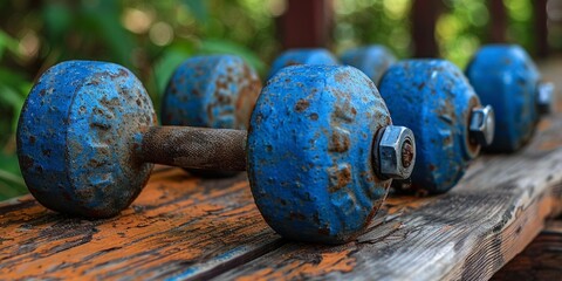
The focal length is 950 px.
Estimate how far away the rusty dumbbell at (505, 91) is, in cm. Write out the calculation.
Opposite edges: (509, 44), (509, 152)
Physical size ≈ 11.0 cm
Size in the image = 152 − 44 = 108 px
Distance from the camera = focal length × physical size / size in the image = 950 × 11.0 / 108 = 96.8 cm
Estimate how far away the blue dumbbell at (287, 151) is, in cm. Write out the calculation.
Opposite edges: (17, 148), (415, 156)
Physical size ≈ 26.0 cm
Size in the image = √((415 − 17)² + (156 − 148)²) = 398 px
Distance from the camera = focal length × physical size / size in the image = 950 × 26.0 / 398 = 62.1 cm
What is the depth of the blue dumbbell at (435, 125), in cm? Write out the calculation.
Opposite edges: (403, 60), (449, 190)
Physical size ≈ 11.0 cm
Size in the image = √((449 − 403)² + (190 − 60)²) = 138 px
Distance from the camera = focal length × physical size / size in the image = 950 × 11.0 / 138 = 75.7 cm
